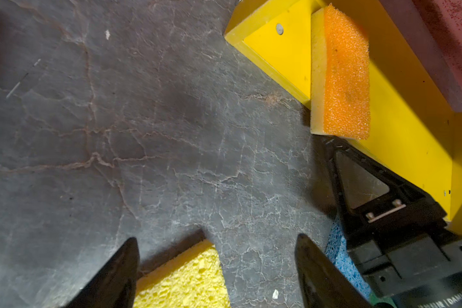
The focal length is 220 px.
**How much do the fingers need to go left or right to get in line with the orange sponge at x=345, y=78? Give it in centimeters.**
Probably 12.8 centimeters right.

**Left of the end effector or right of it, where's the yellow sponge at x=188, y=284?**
Left.

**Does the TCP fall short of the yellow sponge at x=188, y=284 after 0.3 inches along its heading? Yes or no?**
yes

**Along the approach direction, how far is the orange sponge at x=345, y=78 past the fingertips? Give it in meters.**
About 0.147 meters.

